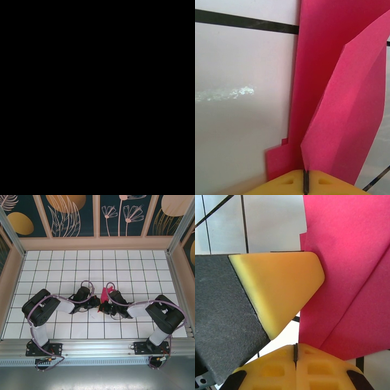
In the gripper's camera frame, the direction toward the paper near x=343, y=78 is up.
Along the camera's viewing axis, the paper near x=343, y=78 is 4in out.
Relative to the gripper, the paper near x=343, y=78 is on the right.
